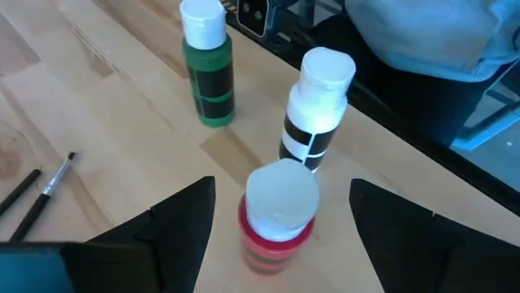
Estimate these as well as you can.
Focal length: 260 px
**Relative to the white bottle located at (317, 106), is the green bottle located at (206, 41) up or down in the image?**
up

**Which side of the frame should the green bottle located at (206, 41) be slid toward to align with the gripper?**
right

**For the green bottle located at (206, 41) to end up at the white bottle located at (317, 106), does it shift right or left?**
right

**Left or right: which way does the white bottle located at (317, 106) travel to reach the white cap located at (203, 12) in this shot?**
left

